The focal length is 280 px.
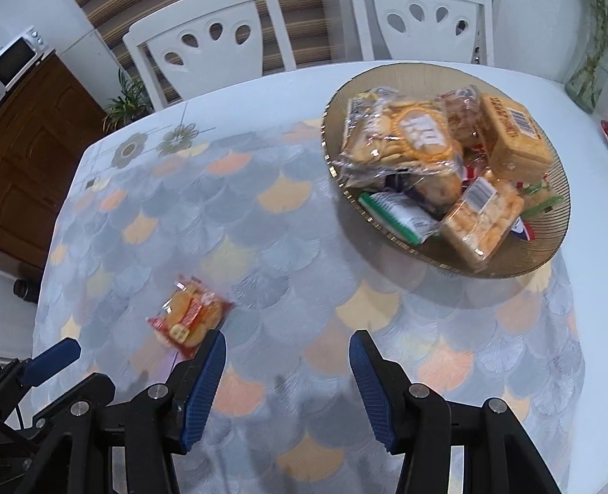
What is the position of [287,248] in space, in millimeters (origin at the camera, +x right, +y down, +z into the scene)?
(-16, 1, 272)

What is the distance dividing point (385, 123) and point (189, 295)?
21.9 centimetres

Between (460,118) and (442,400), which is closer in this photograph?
(442,400)

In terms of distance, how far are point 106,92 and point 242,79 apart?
1.440 meters

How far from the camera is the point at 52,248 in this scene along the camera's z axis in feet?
1.104

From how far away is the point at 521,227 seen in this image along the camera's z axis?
206mm

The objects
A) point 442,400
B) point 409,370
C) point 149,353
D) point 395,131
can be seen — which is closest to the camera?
point 442,400

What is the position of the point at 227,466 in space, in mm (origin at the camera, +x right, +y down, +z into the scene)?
(-67, 202, 191)

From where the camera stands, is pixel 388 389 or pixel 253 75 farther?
pixel 253 75

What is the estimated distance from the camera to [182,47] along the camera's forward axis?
476 millimetres

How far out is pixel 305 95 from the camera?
0.384 metres

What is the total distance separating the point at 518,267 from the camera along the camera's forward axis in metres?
0.175

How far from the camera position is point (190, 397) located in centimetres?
6.8

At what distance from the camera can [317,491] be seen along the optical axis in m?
0.174

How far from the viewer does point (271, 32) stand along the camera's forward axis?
1.243m

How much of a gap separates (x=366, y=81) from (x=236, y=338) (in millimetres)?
299

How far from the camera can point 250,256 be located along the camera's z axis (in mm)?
274

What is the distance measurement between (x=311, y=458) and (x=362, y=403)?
2.65 inches

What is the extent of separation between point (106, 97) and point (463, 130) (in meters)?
1.960

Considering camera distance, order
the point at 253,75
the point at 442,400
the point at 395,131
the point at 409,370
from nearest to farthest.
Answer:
the point at 442,400, the point at 395,131, the point at 409,370, the point at 253,75

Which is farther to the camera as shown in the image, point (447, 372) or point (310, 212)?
point (310, 212)

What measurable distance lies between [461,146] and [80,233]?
51.7 cm

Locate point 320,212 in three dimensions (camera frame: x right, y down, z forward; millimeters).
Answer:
(16, -35, 282)
